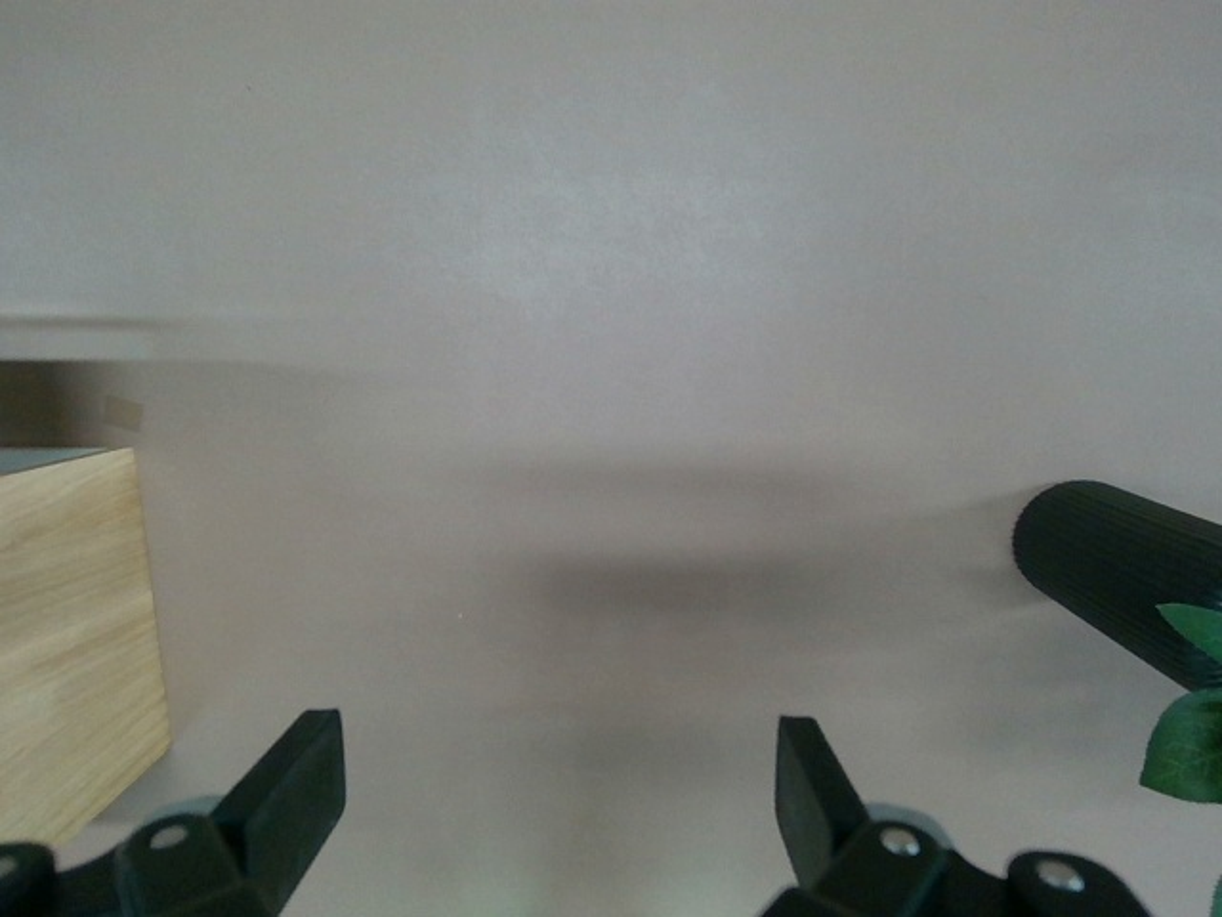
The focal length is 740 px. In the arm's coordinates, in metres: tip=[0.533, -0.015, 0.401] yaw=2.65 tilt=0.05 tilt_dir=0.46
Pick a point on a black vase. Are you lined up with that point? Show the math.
Black vase: pixel (1110, 553)
Spot straight below the gripper: (612, 456)
Gap right in the image ≈ 0.318 m
Gap up in the image ≈ -0.049 m
Image right, in the arm's axes = (cos(yaw), sin(yaw)) = (cos(2.65), sin(2.65)) = (-0.882, 0.472)
Image up, in the arm's axes = (-sin(yaw), cos(yaw)) = (-0.472, -0.882)
Move = gap right × image right + gap up × image up = 0.318 × (-0.882, 0.472) + (-0.049) × (-0.472, -0.882) = (-0.257, 0.193) m
New position = tip + move = (0.533, -0.015) + (-0.257, 0.193) = (0.276, 0.178) m
Distance to move = √((-0.257)² + 0.193²) = 0.321 m
Lined up (within 0.02 m)? 0.321 ≥ 0.02, so no
